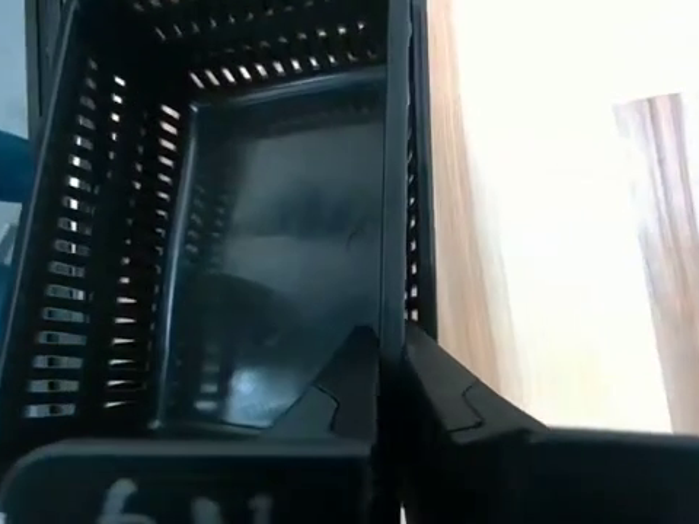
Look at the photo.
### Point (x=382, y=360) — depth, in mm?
It's roughly 89 millimetres from the lens.

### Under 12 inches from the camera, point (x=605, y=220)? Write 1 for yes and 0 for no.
1

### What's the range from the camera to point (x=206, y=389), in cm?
Maybe 17.9 centimetres.

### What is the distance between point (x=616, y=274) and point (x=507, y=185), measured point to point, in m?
Looks like 0.050 metres.

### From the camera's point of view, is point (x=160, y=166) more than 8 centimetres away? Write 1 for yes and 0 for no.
1

